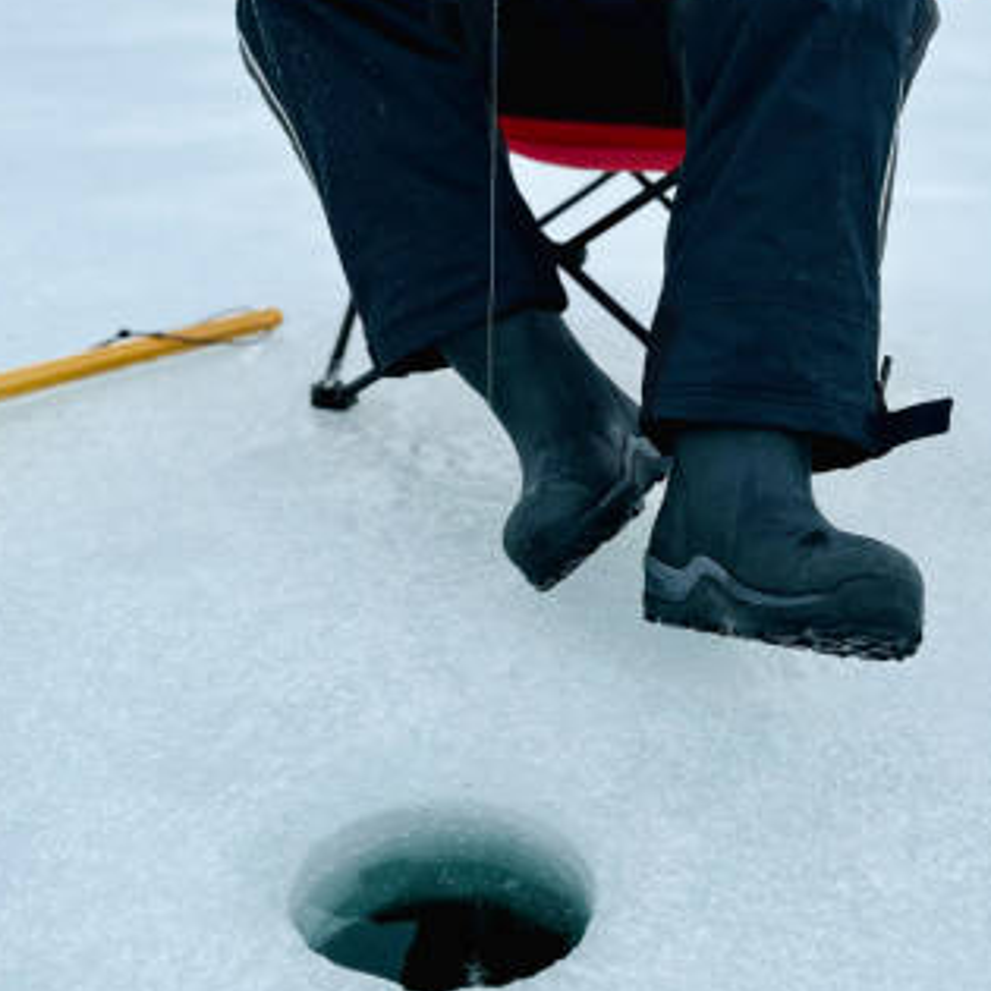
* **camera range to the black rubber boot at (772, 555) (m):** 1.18
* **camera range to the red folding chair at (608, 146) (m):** 1.61
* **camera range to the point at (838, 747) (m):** 1.22
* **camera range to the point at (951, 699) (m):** 1.28
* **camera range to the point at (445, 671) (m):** 1.29
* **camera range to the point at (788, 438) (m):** 1.23
